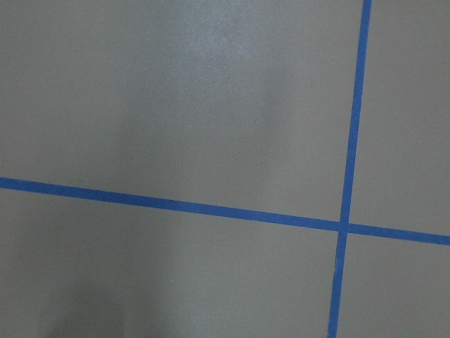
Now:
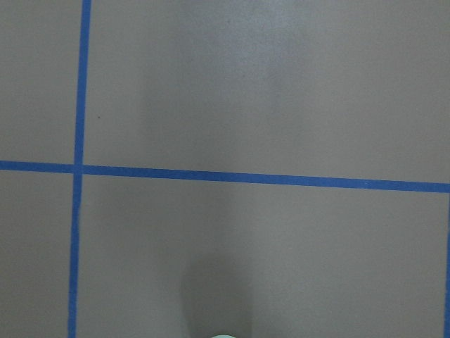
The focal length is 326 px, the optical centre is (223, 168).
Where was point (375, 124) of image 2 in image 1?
[272, 156]
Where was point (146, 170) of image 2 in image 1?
[16, 181]
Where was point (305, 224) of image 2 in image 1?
[192, 254]
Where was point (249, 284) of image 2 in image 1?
[123, 320]
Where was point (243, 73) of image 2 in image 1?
[141, 87]
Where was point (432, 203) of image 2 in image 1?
[321, 241]
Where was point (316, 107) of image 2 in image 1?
[215, 132]
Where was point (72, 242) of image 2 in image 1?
out of view
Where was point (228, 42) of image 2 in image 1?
[128, 53]
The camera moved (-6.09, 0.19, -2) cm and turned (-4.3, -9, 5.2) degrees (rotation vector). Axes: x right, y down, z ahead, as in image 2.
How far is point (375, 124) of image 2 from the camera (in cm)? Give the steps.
In image 1: (272, 156)
Lens distortion: small
Without the rotation = (272, 156) rotated by (4.3, 9, -5.2) degrees = (324, 123)
Shift in x = 324 - 375 = -51 px
Pixels from centre = 324 - 223 = 101 px
Depth = (focal length × move right - pixels from centre × move ahead) / shift = (326 × (-6.09) - 101 × (-2)) / (-51) = (-1985.34 - (-202)) / (-51) = -1783.34 / (-51) = 35.0 cm
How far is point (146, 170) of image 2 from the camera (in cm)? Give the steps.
In image 1: (16, 181)
Lens distortion: small
Without the rotation = (16, 181) rotated by (4.3, 9, -5.2) degrees = (83, 171)
Shift in x = 83 - 146 = -63 px
Pixels from centre = 83 - 223 = -140 px
Depth = (focal length × move right - pixels from centre × move ahead) / shift = (326 × (-6.09) - (-140) × (-2)) / (-63) = (-1985.34 - 280) / (-63) = -2265.34 / (-63) = 36.0 cm
